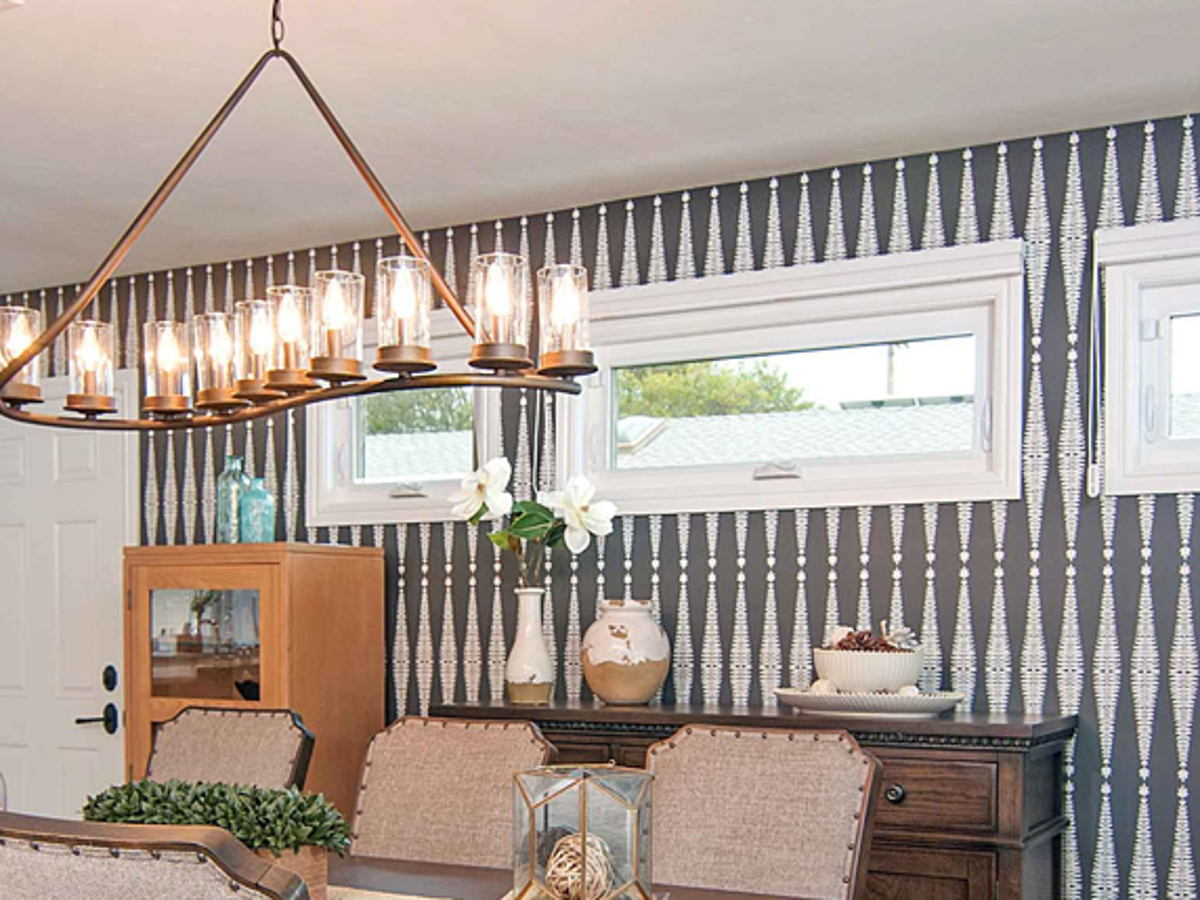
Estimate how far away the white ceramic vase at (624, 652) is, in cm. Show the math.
Edge pixels: (624, 601), (624, 705)
Physical size ≈ 27.3 cm
Size in pixels = 705 − 601 = 104 px
Focal length ≈ 1600 px
Distance = focal length × physical size ÷ size in pixels = 1600 × 27.3 ÷ 104 = 420.0 cm
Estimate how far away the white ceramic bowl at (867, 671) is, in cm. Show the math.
Edge pixels: (815, 668), (920, 670)
Physical size ≈ 25.2 cm
Size in pixels = √((920 − 815)² + (670 − 668)²) = 105 px
Distance = focal length × physical size ÷ size in pixels = 1600 × 25.2 ÷ 105 = 384.0 cm
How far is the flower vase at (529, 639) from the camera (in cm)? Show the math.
Edge pixels: (530, 586), (529, 704)
Physical size ≈ 32.7 cm
Size in pixels = √((530 − 529)² + (704 − 586)²) = 118 px
Distance = focal length × physical size ÷ size in pixels = 1600 × 32.7 ÷ 118 = 443.4 cm
